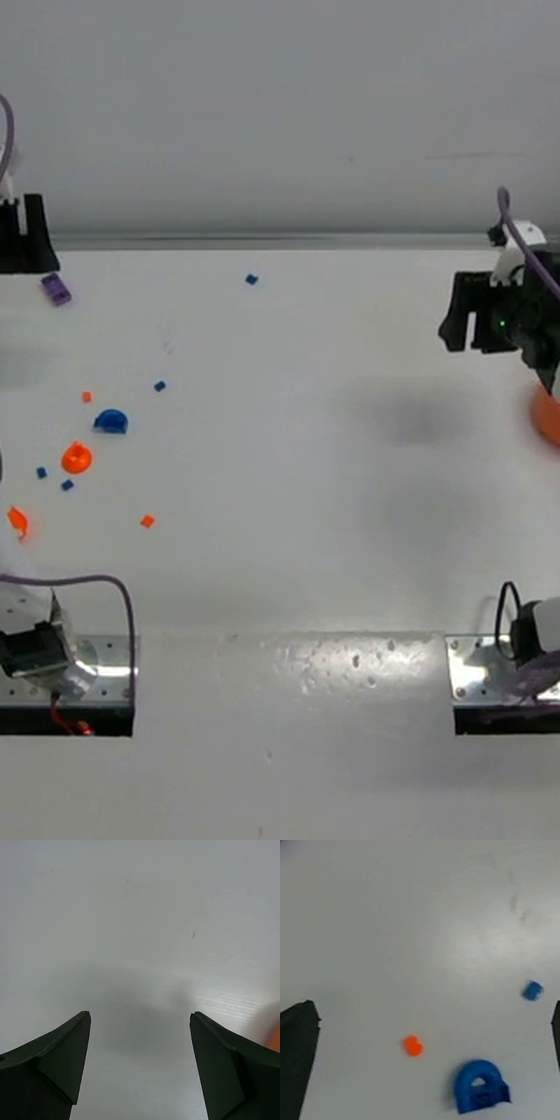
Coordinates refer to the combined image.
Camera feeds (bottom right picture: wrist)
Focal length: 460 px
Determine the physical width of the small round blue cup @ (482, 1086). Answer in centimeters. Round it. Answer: About 4 cm, judging by the image.
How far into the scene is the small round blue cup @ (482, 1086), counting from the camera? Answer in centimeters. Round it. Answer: The camera is 40 cm from the small round blue cup @ (482, 1086).
